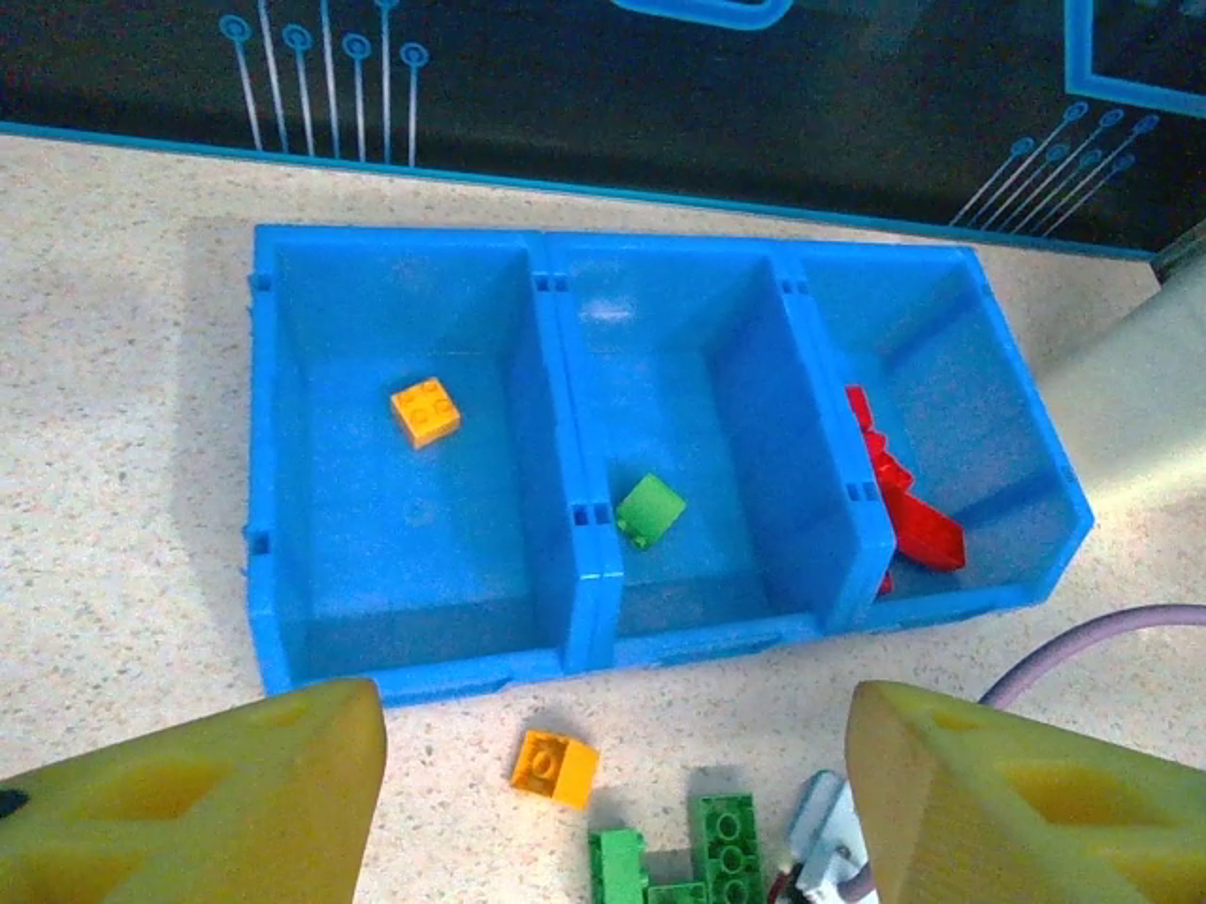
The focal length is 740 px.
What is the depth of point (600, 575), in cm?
34.1
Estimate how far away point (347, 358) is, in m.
0.470
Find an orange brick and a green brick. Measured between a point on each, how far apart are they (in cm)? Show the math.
Orange brick: at (554, 765), depth: about 38.6 cm
Green brick: at (651, 511), depth: about 45.4 cm
Gap in the image plane: about 14.0 cm
Depth gap = 45.4 - 38.6 = 6.8 cm
Straight-line distance = sqrt(gap in the image plane^2 + depth gap^2) = sqrt(14.0^2 + 6.8^2) = 15.6 cm
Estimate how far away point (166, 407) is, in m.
0.436
